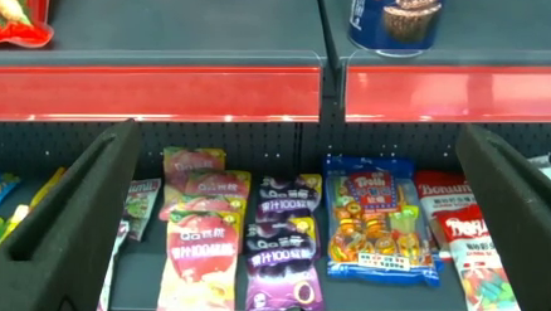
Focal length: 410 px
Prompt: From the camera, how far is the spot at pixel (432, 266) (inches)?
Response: 23.8

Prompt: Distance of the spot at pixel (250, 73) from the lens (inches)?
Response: 11.7

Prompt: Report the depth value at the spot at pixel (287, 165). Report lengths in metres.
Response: 0.765

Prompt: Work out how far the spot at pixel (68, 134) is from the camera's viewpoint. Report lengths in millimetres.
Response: 742

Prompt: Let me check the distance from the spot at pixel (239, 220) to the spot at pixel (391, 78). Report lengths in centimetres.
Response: 40.2

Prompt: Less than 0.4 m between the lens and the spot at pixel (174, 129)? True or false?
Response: False.

